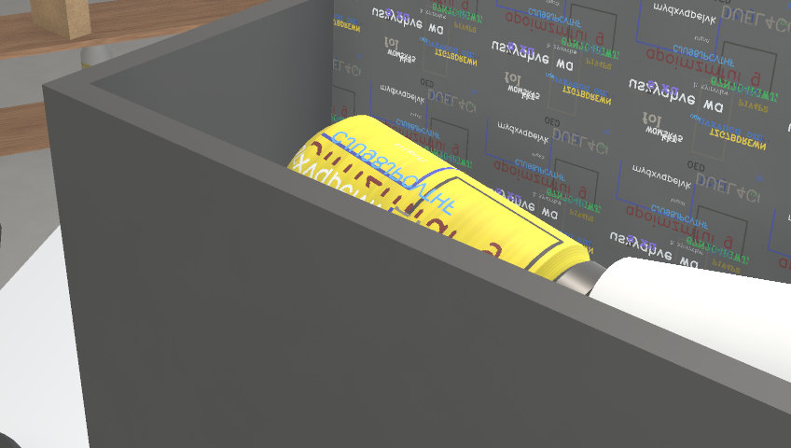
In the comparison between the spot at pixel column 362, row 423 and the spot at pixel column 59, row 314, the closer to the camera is the spot at pixel column 362, row 423.
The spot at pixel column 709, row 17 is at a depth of 46.7 cm.
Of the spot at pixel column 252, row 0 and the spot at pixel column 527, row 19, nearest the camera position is the spot at pixel column 527, row 19.
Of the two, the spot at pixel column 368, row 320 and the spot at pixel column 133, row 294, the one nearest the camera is the spot at pixel column 368, row 320.
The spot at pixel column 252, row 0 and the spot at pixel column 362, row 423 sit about 210.7 cm from each other.
